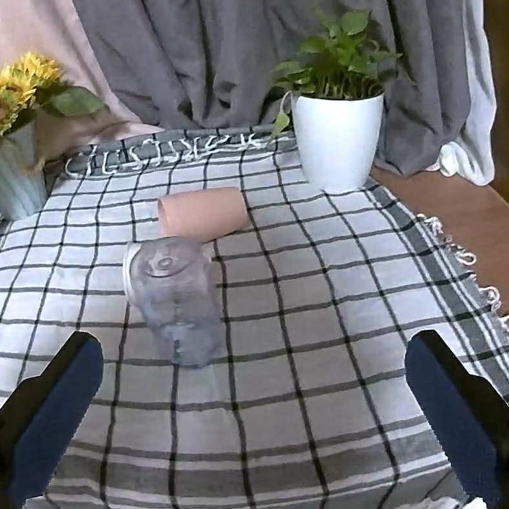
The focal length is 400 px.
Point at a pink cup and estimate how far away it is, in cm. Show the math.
Location: (210, 213)
Edge pixels: (159, 221), (247, 211)
Span in pixels = √((247 − 159)² + (221 − 211)²) = 89 px
True span ≈ 11.7 cm
Distance = focal length × true span ÷ span in pixels = 400 × 11.7 ÷ 89 = 52.6 cm
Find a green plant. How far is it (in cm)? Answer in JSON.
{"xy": [343, 64], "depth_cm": 49.7}
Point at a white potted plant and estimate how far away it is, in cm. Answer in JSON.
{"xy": [350, 96], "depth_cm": 57.4}
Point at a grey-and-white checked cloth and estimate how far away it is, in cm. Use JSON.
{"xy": [304, 430], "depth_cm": 31.2}
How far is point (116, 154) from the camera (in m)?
0.74
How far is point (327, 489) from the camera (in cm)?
26.7
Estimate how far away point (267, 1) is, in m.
0.64
